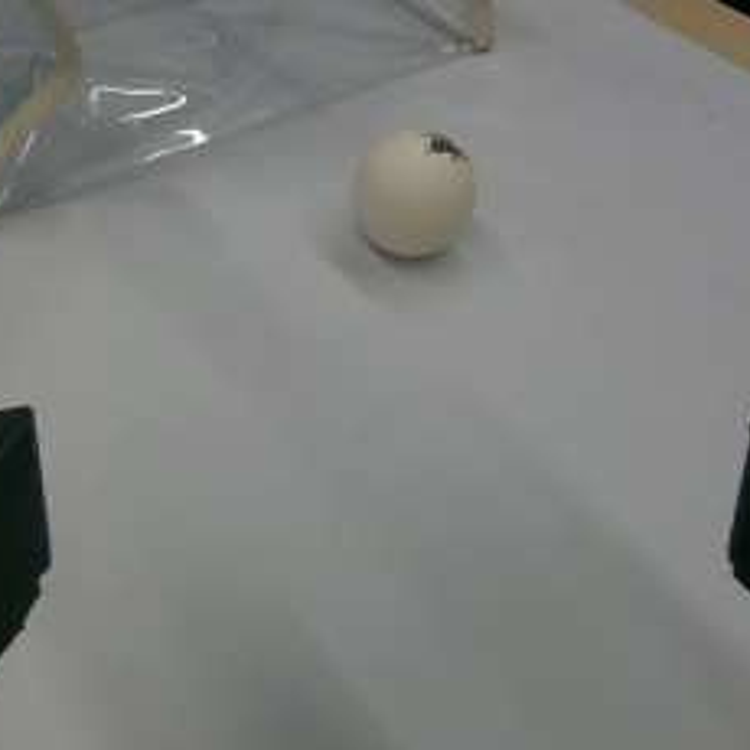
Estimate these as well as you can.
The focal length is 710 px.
Verify: width of the ping-pong ball > 0.07 m?
No.

Guess how far the ping-pong ball is from the lens. Round it.
0.21 m.

The bag is how far from the camera? Round it.
0.30 m.

What's the straight distance from the ping-pong ball near (412, 184) over to the bag near (102, 79)? Round it.
0.16 m.

